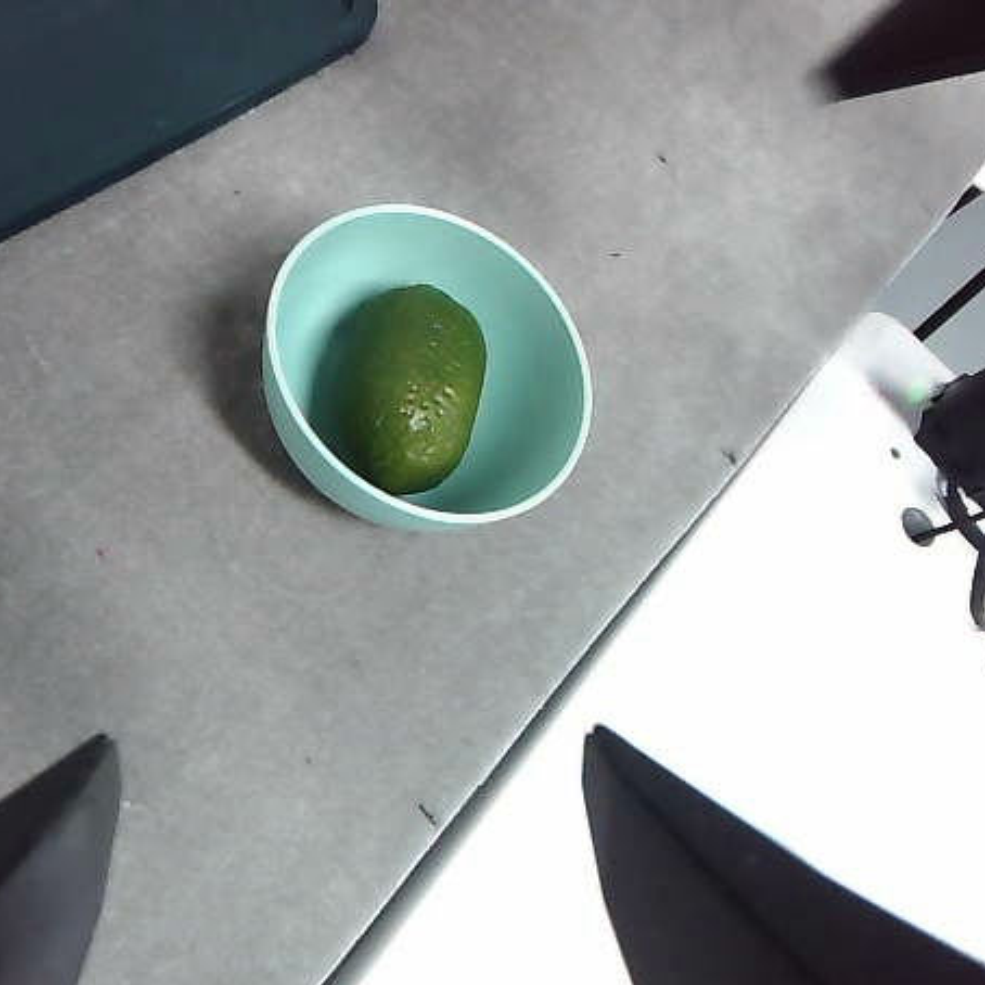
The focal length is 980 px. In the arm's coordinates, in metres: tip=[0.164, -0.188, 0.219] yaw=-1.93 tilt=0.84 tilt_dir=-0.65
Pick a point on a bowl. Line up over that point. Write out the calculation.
Bowl: at (365, 250)
Going straight down, the gripper lands at: (154, 893)
Error right in the image ≈ 0.053 m
Error up in the image ≈ 0.221 m
Image right, in the arm's axes = (cos(yaw), sin(yaw)) = (cos(-1.93), sin(-1.93)) = (-0.352, -0.936)
Image up, in the arm's axes = (-sin(yaw), cos(yaw)) = (0.936, -0.352)
Move = error right * image right + error up * image up = 0.053 * (-0.352, -0.936) + 0.221 * (0.936, -0.352) = (0.188, -0.127) m
New position = tip + move = (0.164, -0.188) + (0.188, -0.127) = (0.352, -0.315) m
Length of the move = sqrt(0.188^2 + (-0.127)^2) = 0.227 m
Lined up before moving (within 0.02 m)? 0.227 >= 0.02, so no
